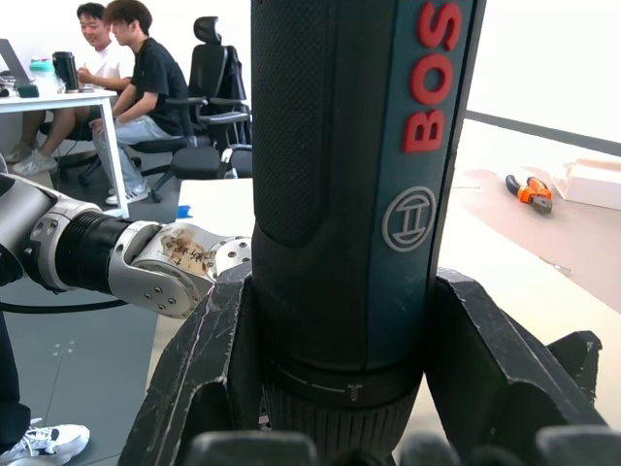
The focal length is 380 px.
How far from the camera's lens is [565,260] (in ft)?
1.353

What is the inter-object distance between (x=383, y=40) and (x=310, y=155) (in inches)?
0.74

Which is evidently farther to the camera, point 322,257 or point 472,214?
point 472,214

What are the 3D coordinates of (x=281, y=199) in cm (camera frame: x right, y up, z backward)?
(-0.5, 0.5, -6.3)

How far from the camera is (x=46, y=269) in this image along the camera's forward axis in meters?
0.259

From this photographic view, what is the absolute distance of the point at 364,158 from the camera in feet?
0.186

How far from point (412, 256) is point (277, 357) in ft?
0.113

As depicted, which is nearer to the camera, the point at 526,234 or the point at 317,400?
the point at 317,400

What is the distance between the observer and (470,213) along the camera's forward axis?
1.736ft

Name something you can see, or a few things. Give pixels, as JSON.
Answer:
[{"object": "desk", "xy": [82, 98]}]

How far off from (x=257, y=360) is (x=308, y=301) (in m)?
0.022

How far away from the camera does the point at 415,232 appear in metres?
0.063

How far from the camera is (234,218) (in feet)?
1.614

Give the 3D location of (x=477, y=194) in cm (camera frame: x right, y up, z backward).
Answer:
(26.3, 5.9, -60.3)

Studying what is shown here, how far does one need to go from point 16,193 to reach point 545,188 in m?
0.646

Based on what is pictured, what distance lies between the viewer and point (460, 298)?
0.070 meters

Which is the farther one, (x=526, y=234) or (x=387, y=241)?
(x=526, y=234)

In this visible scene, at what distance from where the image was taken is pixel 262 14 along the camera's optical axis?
6.1cm
